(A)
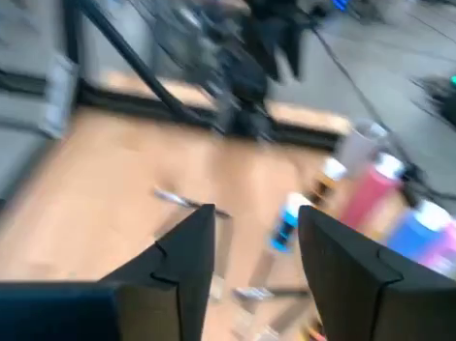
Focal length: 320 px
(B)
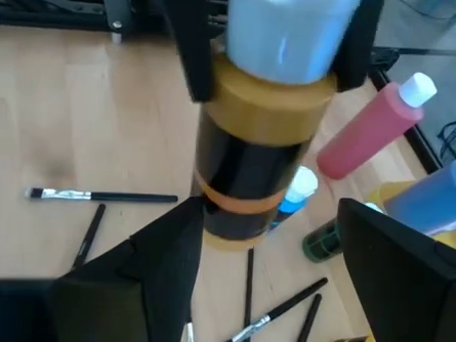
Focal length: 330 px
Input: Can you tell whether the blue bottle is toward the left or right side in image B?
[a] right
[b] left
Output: [a] right
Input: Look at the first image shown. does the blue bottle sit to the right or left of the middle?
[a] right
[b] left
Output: [a] right
